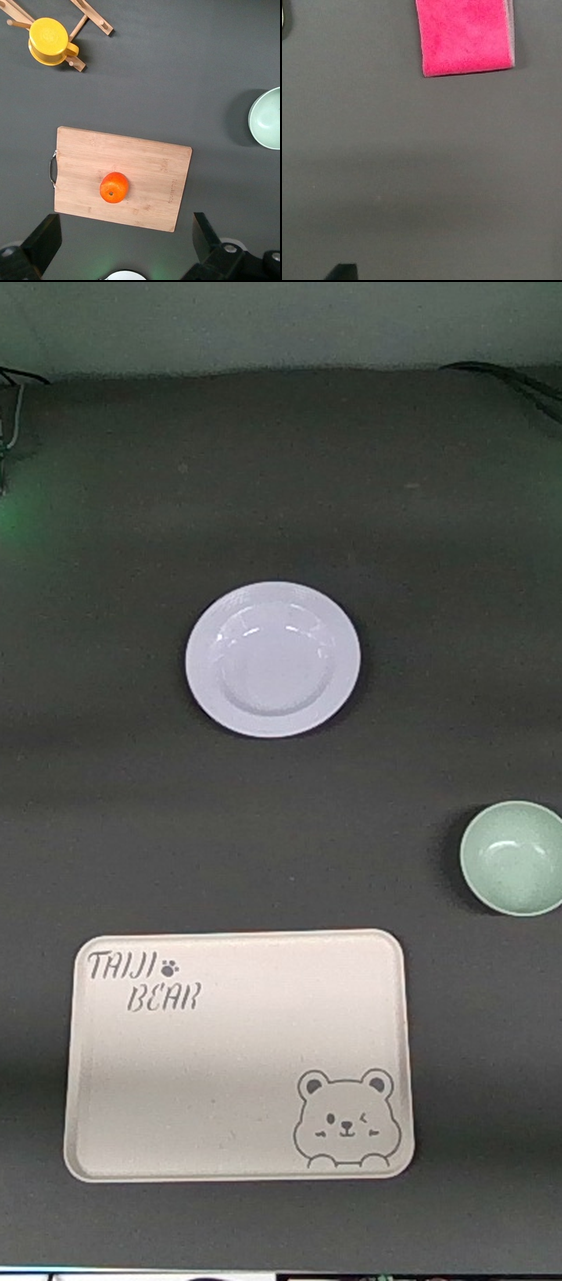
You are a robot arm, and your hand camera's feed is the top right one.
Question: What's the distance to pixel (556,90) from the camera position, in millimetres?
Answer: roughly 533 mm

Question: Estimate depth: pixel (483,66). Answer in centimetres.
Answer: roughly 53.0 cm

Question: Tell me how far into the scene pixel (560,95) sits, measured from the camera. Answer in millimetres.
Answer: roughly 534 mm

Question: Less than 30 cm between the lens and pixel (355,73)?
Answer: no

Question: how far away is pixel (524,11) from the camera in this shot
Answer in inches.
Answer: roughly 20.4 in

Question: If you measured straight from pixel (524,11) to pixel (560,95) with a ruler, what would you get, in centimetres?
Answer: roughly 12.2 cm

